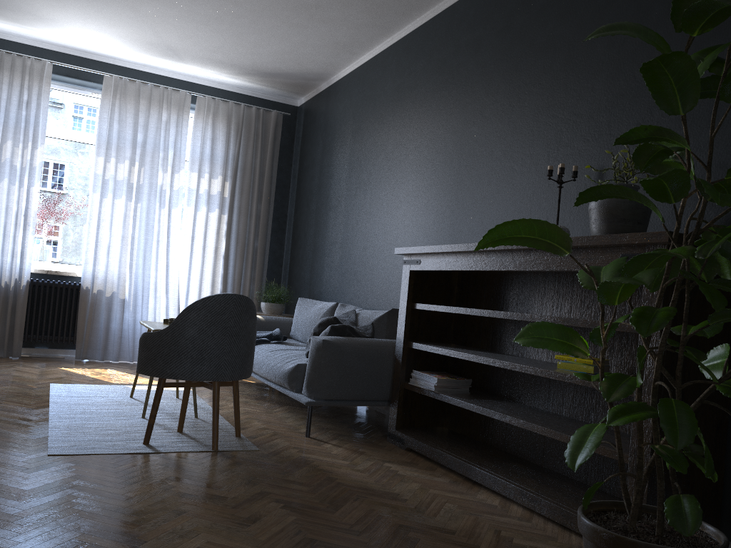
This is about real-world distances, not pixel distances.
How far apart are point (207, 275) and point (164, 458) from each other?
12.3 feet

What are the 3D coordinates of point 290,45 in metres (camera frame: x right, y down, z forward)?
(-0.66, -2.10, 5.56)

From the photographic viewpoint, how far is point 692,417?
1.57m

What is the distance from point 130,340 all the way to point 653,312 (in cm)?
555

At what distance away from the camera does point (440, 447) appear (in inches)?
134

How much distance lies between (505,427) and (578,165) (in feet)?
4.71

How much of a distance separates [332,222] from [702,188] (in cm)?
453

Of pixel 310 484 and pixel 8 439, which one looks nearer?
pixel 310 484

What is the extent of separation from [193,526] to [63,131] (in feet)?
17.4

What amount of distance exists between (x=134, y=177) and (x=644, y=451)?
5471 mm

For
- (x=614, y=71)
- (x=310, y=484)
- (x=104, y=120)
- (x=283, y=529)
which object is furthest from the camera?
(x=104, y=120)

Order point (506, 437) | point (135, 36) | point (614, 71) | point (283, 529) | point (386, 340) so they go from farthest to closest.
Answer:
point (135, 36) > point (386, 340) > point (506, 437) > point (614, 71) > point (283, 529)

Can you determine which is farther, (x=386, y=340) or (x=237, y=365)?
(x=386, y=340)

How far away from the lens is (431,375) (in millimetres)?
3540

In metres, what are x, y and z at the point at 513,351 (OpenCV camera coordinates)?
(0.80, 0.37, 3.44)

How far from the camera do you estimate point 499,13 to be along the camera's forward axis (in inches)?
154

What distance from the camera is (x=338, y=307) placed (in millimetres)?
4894

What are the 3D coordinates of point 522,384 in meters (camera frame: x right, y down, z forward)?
(0.83, 0.53, 3.35)

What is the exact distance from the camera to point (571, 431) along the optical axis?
266 cm

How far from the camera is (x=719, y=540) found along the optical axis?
5.58 ft

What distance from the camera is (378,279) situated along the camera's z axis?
503cm

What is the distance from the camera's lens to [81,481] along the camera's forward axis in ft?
8.45
